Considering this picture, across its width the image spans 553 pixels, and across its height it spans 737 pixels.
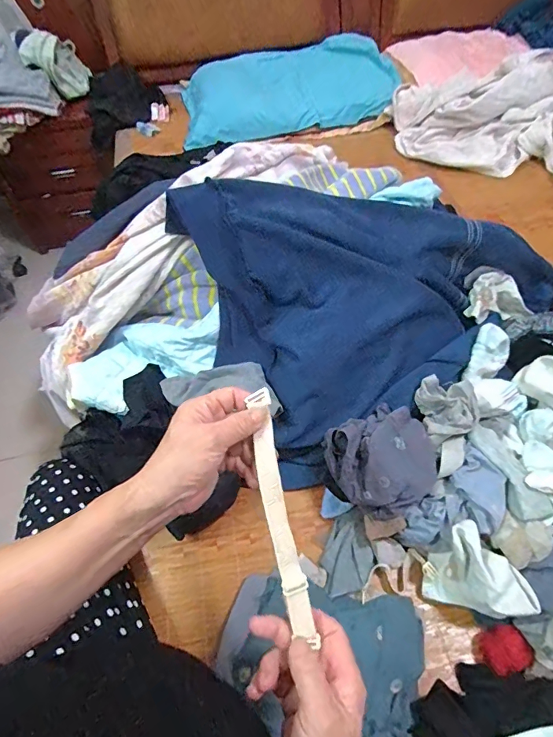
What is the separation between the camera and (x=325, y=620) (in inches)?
14.21

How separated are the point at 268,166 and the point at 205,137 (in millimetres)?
643

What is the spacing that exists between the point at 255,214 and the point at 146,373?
0.968 ft

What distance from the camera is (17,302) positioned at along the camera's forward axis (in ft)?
4.748

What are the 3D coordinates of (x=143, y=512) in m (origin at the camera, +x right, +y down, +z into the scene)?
(-0.106, 0.115, 0.332)

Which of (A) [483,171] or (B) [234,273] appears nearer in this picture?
(B) [234,273]

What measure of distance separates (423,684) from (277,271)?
0.563 m

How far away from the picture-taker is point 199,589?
581mm

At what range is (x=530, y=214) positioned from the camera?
1034 mm

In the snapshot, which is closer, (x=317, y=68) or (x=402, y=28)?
(x=317, y=68)

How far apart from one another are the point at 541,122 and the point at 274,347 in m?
1.069

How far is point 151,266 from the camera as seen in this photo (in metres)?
0.634

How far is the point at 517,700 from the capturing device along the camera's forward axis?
46.8 cm

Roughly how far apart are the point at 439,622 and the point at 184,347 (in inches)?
20.41

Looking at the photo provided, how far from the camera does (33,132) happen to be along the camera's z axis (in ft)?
4.284

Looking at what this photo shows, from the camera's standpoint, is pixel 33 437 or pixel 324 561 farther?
pixel 33 437

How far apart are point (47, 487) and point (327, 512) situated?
405 millimetres

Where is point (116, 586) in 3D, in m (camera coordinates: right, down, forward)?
(-0.203, 0.277, 0.528)

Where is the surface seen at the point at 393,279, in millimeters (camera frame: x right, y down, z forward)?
(179, -137, 640)

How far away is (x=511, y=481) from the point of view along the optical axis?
0.541 m

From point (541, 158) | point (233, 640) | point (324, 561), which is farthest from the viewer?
point (541, 158)

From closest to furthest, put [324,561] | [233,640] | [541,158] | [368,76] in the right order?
[233,640] < [324,561] < [541,158] < [368,76]

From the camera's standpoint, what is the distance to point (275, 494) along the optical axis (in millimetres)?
365
